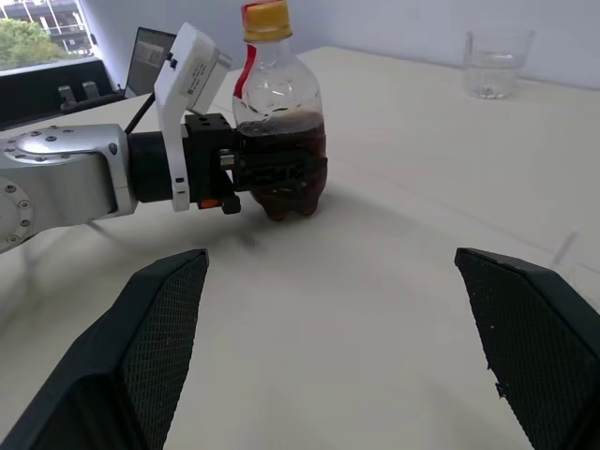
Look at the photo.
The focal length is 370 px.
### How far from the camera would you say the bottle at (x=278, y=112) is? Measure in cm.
Roughly 26.6 cm.

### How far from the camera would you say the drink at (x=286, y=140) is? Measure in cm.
Roughly 27.1 cm.

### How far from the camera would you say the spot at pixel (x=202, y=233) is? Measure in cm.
Roughly 31.4 cm.

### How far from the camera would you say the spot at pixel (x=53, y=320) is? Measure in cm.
Roughly 25.4 cm.

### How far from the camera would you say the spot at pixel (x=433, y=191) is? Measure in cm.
Roughly 34.0 cm.

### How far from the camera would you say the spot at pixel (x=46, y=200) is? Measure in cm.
Roughly 22.5 cm.

